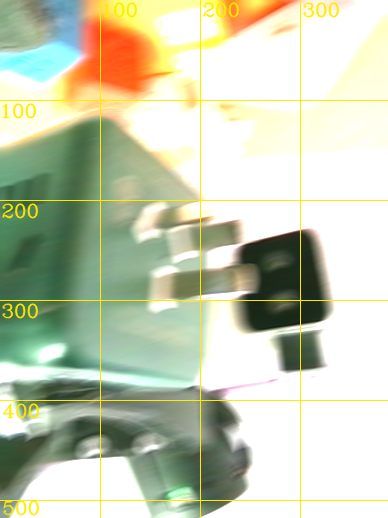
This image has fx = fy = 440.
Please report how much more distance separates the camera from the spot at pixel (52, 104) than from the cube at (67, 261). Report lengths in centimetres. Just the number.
40.9

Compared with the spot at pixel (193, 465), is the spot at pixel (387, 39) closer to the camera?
No

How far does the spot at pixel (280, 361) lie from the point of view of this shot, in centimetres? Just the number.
18.9

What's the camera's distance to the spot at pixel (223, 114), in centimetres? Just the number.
52.4

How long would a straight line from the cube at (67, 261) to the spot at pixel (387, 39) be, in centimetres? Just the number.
43.9

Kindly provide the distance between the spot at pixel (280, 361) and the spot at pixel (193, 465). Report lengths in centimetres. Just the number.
9.7

